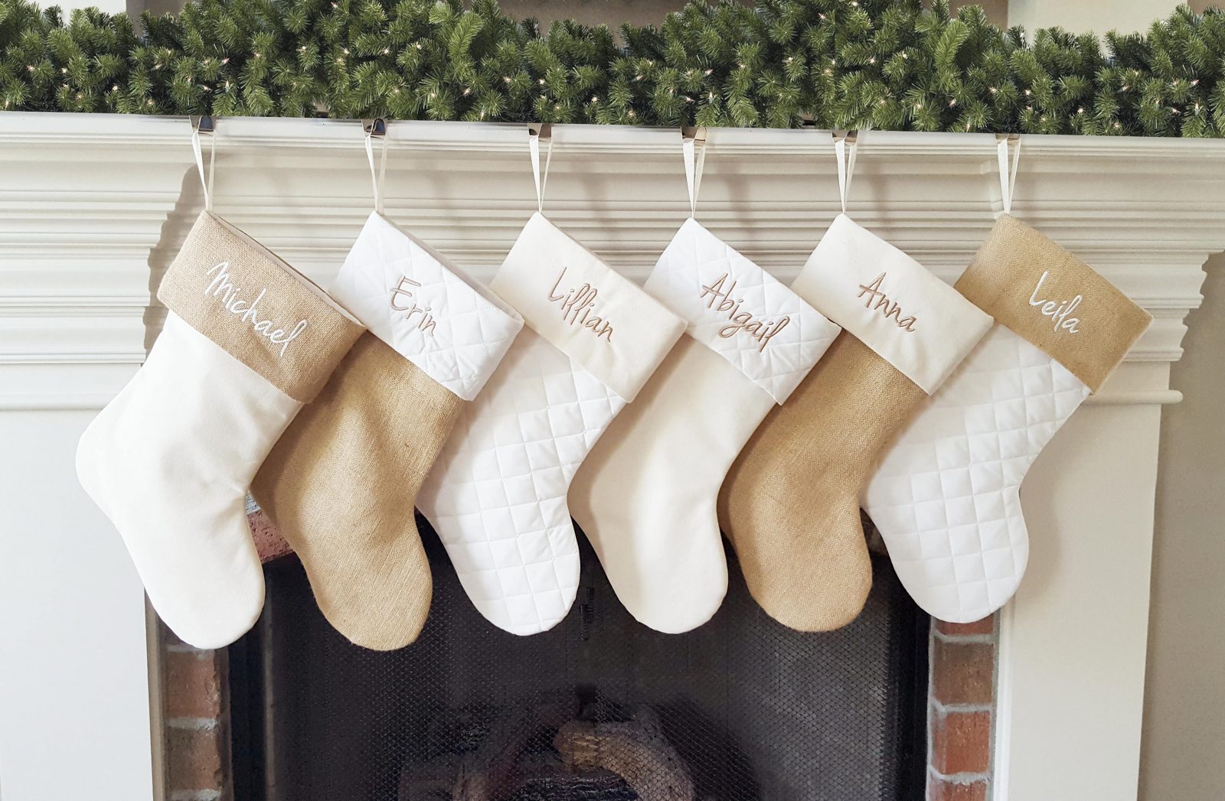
distance from camera to the burlap stocking cuff located at (x=257, y=307) (m)?
about 1.13 metres
distance from camera to the burlap cuffed stocking located at (x=383, y=434) (m)?
about 1.20 metres
distance from camera to the ribbon loop located at (x=383, y=161) (m)?
about 1.17 metres
distance from camera to the white canvas stocking cuff located at (x=890, y=303) (m)?
about 1.23 metres
distance from camera to the white christmas stocking located at (x=208, y=425) (m)?
about 1.15 metres
distance from camera to pixel (x=697, y=385) (m)?
about 1.26 metres
How far off is pixel (x=1069, y=332) from whoever took this picture (m)?
about 1.27 metres
